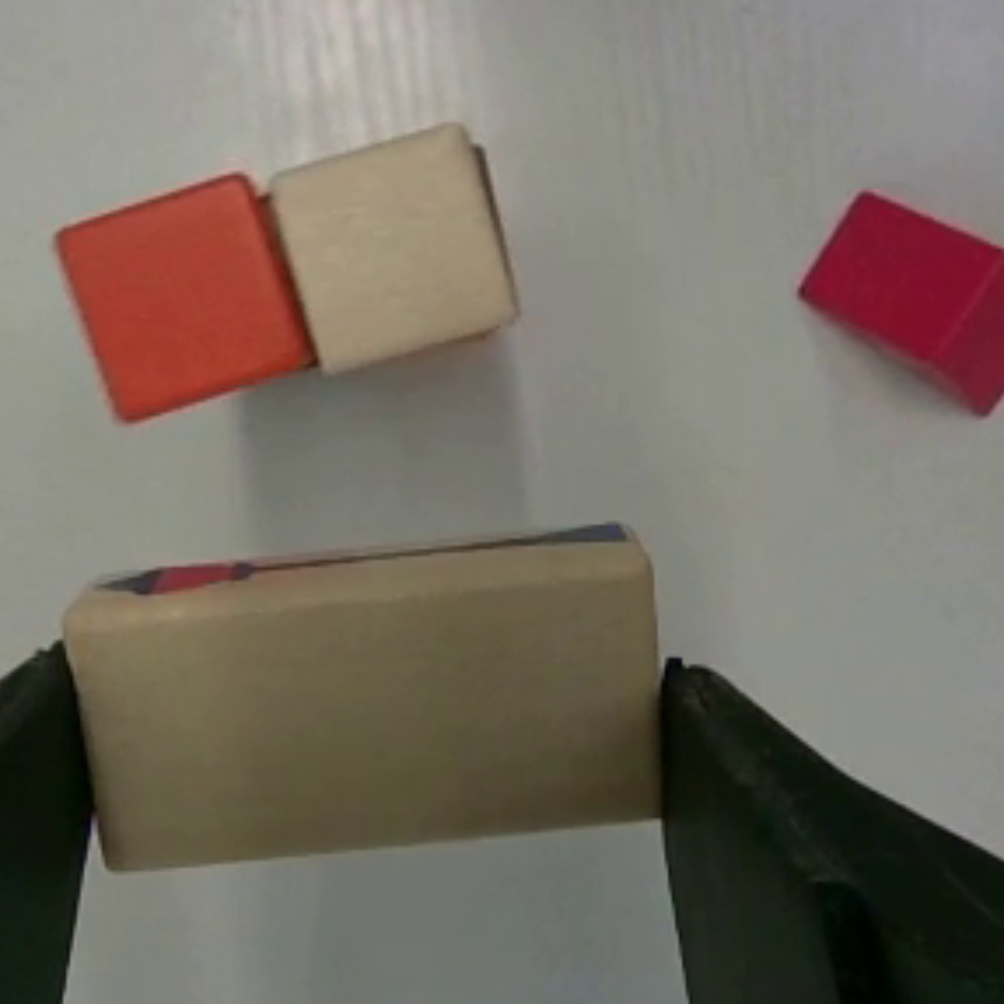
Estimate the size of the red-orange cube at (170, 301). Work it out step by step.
Real size ≈ 3.0 cm
Endpoints: (89, 328), (282, 265)
Size in the image = √((282 − 89)² + (328 − 265)²) = 203 px
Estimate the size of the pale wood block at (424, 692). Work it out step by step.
Real size ≈ 5.7 cm
Endpoints: (87, 726), (658, 670)
Size in the image = √((658 − 87)² + (726 − 670)²) = 574 px
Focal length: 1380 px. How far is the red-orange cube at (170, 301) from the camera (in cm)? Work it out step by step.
Distance from the camera = focal length × real size ÷ size in the image = 1380 × 3.0 ÷ 203 = 20.4 cm
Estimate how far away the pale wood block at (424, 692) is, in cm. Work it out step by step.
Distance from the camera = focal length × real size ÷ size in the image = 1380 × 5.7 ÷ 574 = 13.7 cm
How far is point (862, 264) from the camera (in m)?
0.32
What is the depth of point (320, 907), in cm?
35.9
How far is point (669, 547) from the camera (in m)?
0.34
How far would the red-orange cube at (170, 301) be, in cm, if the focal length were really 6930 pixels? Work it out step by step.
Distance from the camera = focal length × real size ÷ size in the image = 6930 × 3.0 ÷ 203 = 102.4 cm
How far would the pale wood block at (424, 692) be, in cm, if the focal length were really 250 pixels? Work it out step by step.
Distance from the camera = focal length × real size ÷ size in the image = 250 × 5.7 ÷ 574 = 2.5 cm
